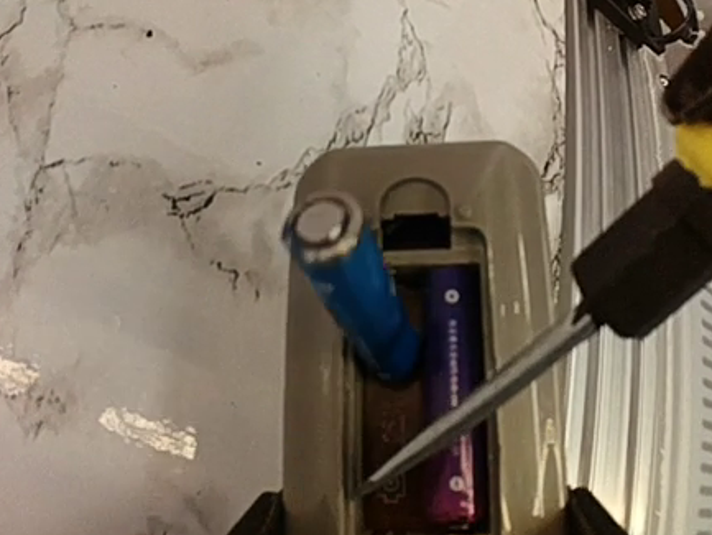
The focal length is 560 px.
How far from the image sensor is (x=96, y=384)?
0.112 meters

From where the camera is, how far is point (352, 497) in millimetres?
85

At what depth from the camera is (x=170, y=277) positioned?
0.417ft

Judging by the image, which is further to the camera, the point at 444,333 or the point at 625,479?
the point at 625,479

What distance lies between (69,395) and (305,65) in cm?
11.4

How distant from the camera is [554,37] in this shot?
0.796 ft

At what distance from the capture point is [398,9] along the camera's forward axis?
0.191 meters

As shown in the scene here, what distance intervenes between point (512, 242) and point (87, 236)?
9.3 centimetres

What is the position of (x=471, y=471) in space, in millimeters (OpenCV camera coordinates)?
(18, 33, 83)

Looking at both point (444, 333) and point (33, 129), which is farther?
point (33, 129)

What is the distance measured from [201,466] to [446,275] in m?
0.072

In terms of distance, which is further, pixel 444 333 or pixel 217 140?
pixel 217 140

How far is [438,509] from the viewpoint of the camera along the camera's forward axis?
0.081m

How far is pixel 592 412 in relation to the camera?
18.6 cm

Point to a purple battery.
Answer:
[453, 390]

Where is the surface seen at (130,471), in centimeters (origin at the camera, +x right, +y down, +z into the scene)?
(-5.0, 4.5, 11.1)

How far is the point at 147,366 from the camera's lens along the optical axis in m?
0.119

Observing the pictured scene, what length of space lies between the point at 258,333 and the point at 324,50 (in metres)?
0.092

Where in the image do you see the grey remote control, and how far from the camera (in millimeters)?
(517, 251), 94 millimeters
